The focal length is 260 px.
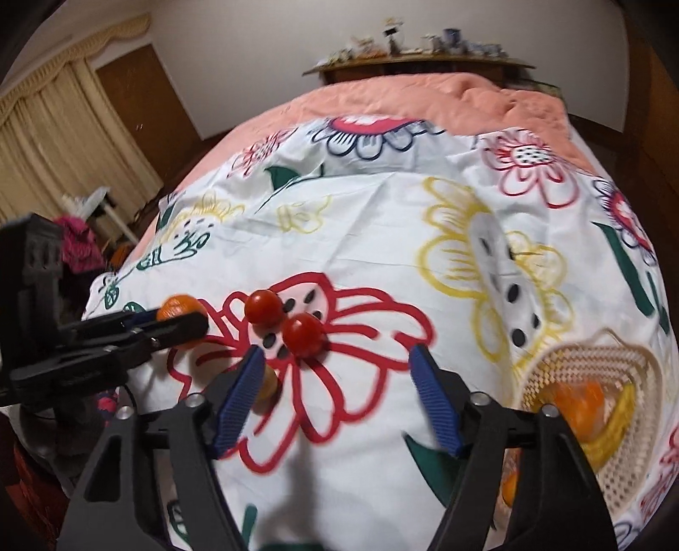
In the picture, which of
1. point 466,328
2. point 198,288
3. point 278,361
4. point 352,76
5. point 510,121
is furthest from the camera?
point 352,76

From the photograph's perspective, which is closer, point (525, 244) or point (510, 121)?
point (525, 244)

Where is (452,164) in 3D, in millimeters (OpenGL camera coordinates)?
(161, 163, -318)

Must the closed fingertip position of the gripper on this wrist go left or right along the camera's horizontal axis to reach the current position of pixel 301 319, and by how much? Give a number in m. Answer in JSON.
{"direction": "left", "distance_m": 0.025}

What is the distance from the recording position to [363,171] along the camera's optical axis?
0.351m

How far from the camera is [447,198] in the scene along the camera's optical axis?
0.755ft

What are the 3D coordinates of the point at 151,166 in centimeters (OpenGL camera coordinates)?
(-235.9, 143.7, -244.8)

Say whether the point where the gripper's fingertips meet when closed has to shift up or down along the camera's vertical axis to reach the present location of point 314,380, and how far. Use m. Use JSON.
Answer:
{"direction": "down", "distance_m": 0.028}

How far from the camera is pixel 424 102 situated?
1.740 feet

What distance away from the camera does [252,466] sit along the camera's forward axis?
12.5 cm

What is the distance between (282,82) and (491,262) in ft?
10.193

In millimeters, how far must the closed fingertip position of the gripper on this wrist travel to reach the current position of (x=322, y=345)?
44

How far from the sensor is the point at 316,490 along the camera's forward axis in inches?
4.10

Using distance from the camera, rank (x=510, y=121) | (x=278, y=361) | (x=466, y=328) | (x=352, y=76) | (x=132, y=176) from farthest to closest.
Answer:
(x=132, y=176), (x=352, y=76), (x=510, y=121), (x=278, y=361), (x=466, y=328)

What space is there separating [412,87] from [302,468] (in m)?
0.842

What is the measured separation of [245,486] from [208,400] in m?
0.097

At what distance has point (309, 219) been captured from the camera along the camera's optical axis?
257 mm

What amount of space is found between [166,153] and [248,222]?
363.8 centimetres

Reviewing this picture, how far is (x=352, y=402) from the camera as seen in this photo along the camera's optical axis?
0.451 feet

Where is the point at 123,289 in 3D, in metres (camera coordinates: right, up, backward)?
(-0.258, -0.012, -0.236)

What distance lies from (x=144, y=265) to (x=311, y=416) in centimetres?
28.3

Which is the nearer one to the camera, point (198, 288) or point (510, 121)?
point (198, 288)

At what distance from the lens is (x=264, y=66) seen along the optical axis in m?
2.110

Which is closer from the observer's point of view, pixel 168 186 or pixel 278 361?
pixel 278 361

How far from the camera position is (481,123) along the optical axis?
42.3 cm

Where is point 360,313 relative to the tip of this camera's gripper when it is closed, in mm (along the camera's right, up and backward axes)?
(14, 14, -48)

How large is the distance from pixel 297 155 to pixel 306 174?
1.82 inches
